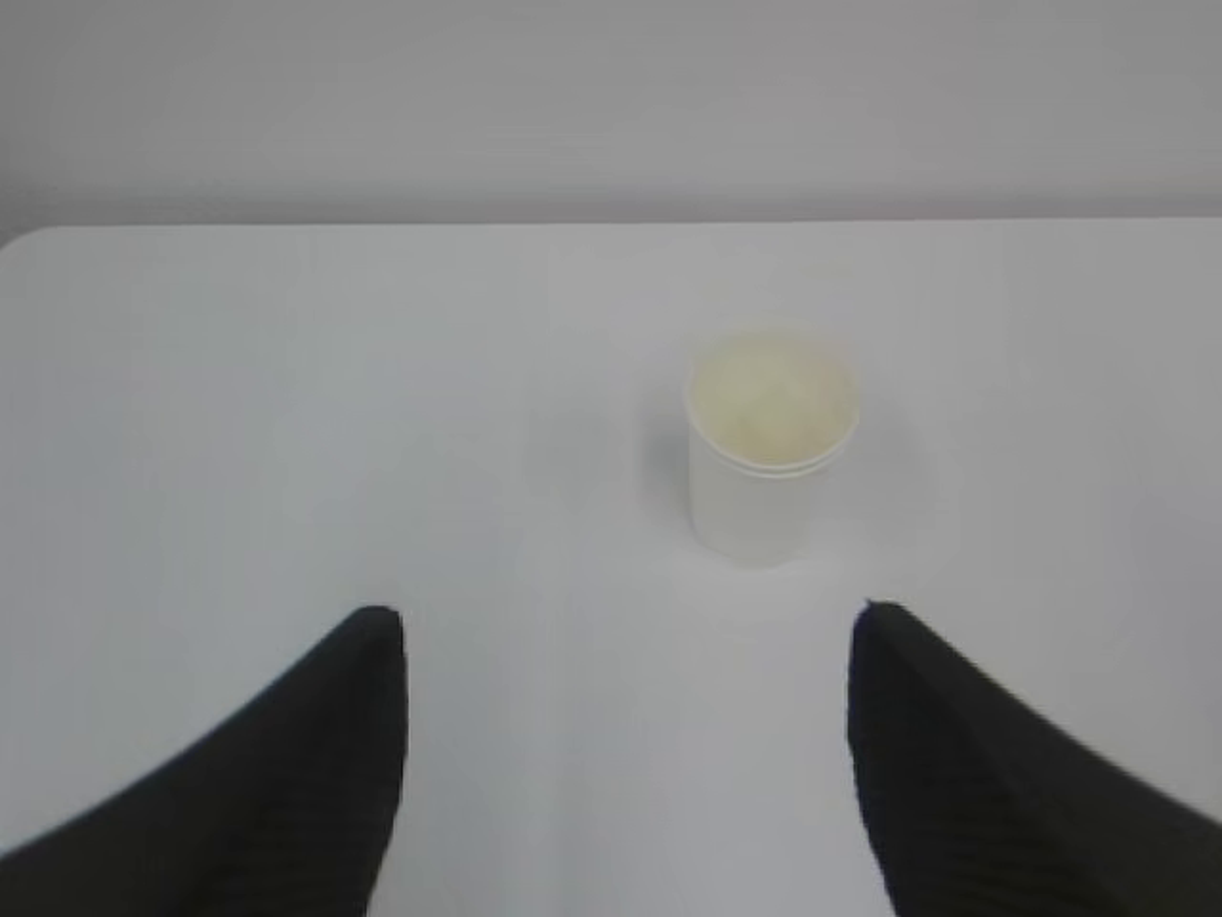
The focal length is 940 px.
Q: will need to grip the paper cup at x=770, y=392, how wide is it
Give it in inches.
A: About 2.2in.
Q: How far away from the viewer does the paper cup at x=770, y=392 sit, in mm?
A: The paper cup at x=770, y=392 sits about 363mm away.
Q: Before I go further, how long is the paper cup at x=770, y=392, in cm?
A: close to 9.6cm
